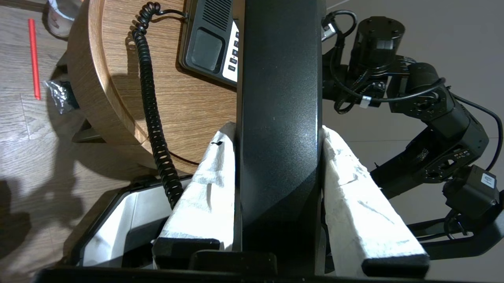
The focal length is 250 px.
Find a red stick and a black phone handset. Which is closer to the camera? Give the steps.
Red stick: pixel (34, 59), depth ≈ 74.6 cm
Black phone handset: pixel (280, 117), depth ≈ 9.4 cm
Comparison: 9.4 < 74.6
Closer to the camera: black phone handset
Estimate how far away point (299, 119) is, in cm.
9.4
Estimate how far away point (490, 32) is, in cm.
77.7
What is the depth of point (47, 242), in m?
0.76
